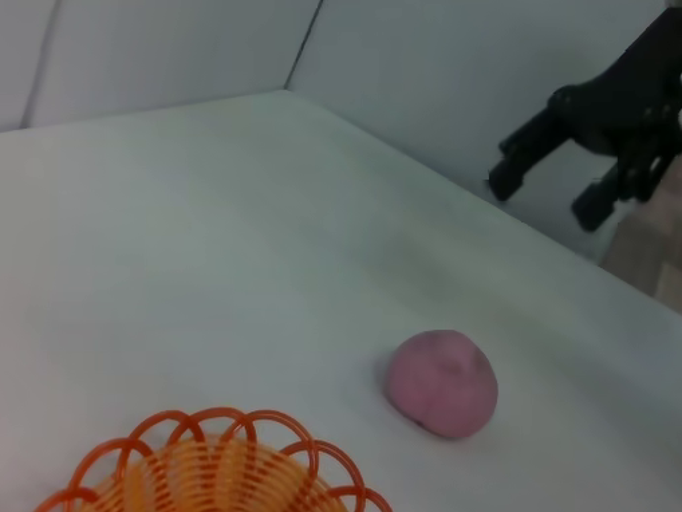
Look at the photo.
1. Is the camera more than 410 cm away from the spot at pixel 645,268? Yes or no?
no
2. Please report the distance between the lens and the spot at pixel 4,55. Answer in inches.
about 20.1 in
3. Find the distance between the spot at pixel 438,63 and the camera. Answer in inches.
about 31.9 in
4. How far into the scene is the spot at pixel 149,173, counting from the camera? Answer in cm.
about 58.4 cm
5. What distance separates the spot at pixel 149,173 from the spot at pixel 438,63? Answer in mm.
about 350 mm
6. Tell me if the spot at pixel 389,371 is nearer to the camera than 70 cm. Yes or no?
yes
